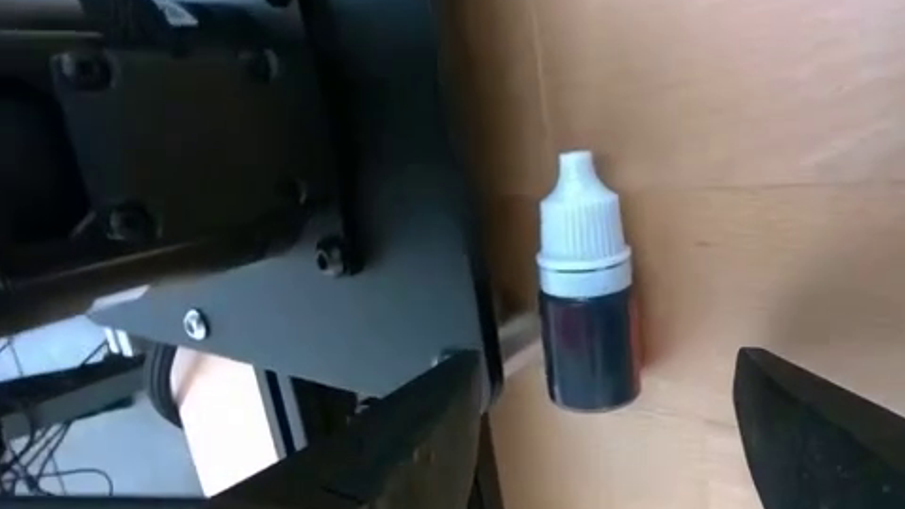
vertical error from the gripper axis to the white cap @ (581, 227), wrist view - up by 0.024 metres
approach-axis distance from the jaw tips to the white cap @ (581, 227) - 0.012 metres
